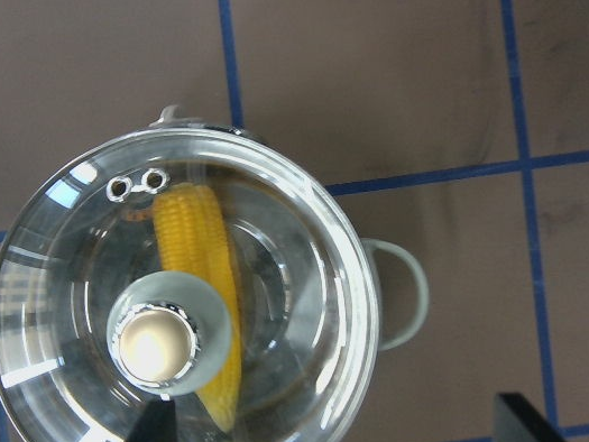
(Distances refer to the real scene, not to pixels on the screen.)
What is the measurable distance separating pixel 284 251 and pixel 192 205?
7.5 centimetres

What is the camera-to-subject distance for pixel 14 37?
1.454 feet

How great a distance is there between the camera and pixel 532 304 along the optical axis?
448mm

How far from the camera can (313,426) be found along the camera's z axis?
329 mm

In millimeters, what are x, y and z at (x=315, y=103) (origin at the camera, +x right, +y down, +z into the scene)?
(18, -101, 444)

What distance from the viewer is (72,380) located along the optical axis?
345 mm

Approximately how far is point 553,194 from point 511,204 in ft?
0.124

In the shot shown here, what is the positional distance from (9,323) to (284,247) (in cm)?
18.2

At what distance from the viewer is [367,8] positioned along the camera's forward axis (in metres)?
0.440

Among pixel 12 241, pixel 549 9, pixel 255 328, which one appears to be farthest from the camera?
pixel 549 9

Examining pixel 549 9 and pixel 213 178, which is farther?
pixel 549 9

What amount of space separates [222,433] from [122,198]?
6.89 inches

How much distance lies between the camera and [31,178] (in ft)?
1.471

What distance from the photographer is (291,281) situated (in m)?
0.381

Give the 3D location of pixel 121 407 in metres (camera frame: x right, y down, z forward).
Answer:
(-0.120, 0.130, 0.362)

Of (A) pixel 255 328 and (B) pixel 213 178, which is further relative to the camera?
(A) pixel 255 328

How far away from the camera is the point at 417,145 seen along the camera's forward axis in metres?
0.444

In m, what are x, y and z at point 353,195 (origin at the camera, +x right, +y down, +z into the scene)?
(0.051, -0.022, 0.446)

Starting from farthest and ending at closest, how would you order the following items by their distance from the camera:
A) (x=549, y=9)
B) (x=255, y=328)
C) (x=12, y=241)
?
(x=549, y=9), (x=255, y=328), (x=12, y=241)

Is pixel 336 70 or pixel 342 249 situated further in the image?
pixel 336 70

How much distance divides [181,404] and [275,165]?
187 millimetres

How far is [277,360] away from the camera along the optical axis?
1.230ft

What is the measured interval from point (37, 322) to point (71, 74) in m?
0.224
